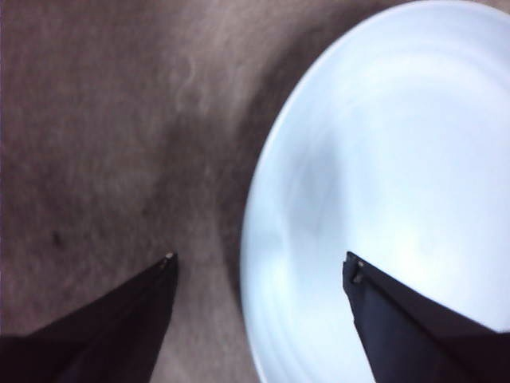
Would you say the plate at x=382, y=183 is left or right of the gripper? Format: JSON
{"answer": "right"}
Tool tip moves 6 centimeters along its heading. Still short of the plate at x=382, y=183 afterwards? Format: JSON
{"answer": false}
